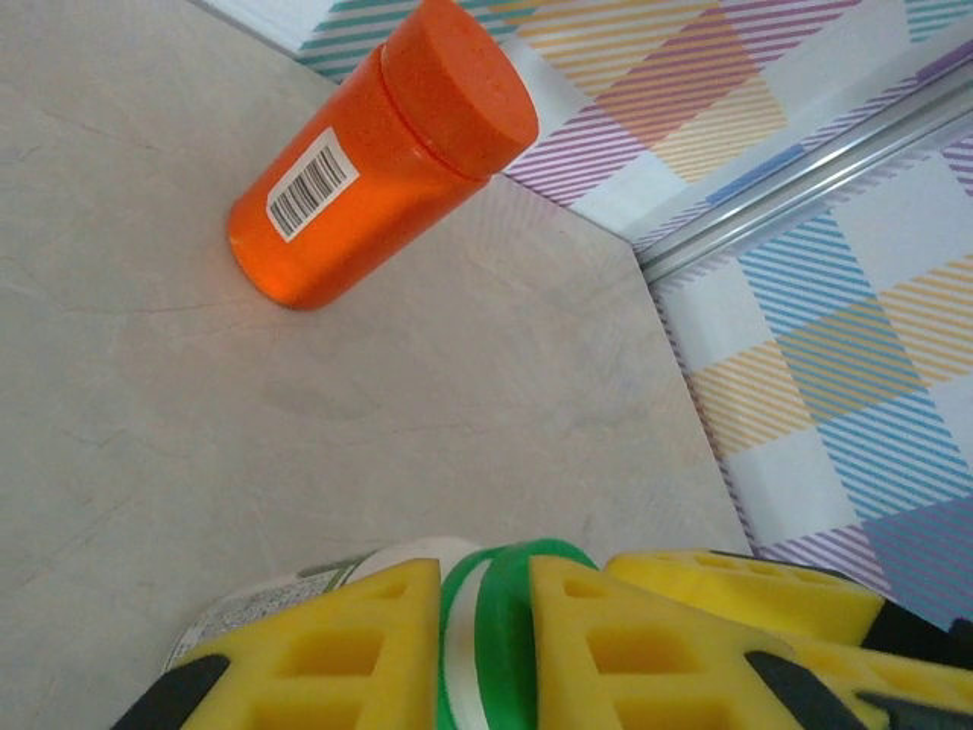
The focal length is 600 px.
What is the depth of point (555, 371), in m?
0.366
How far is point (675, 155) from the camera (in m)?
0.478
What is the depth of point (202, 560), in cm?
16.6
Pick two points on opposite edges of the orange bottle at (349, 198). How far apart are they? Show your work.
Physical span ≈ 11.7 cm
Edges: (258, 290), (500, 48)
Span in pixels = √((500 - 258)² + (290 - 48)²) = 342 px
